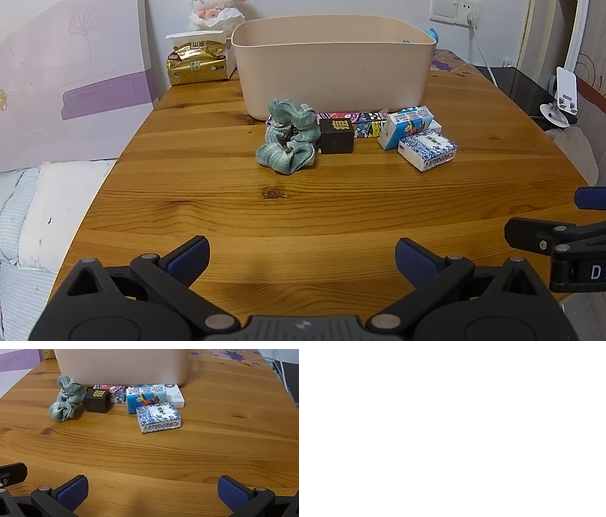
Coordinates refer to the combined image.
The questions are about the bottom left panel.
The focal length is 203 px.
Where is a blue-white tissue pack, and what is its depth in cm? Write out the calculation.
Location: (159, 417)
Opposite edges: (137, 420), (179, 413)
Apparent size = sqrt((179 - 137)**2 + (420 - 413)**2) = 43 px
Real size ~ 6.7 cm
Depth = focal length * real size / apparent size = 203 * 6.7 / 43 = 31.6 cm
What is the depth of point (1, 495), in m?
0.07
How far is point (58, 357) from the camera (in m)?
0.37
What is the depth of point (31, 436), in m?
0.32
